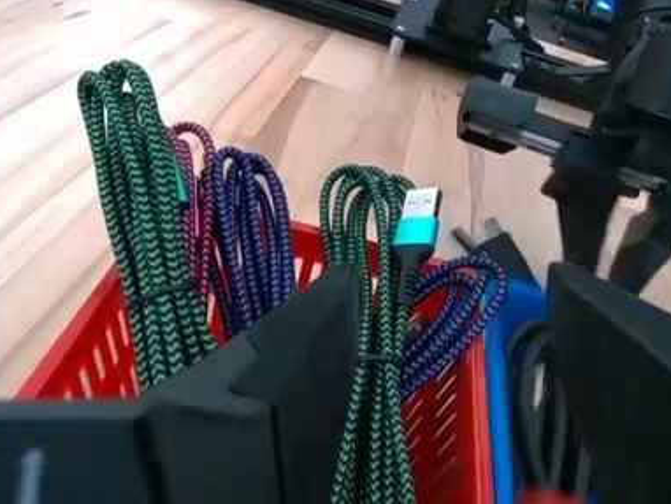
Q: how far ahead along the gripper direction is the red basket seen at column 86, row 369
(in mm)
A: 28
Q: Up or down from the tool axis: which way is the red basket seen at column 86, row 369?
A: down
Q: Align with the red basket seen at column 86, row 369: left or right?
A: left
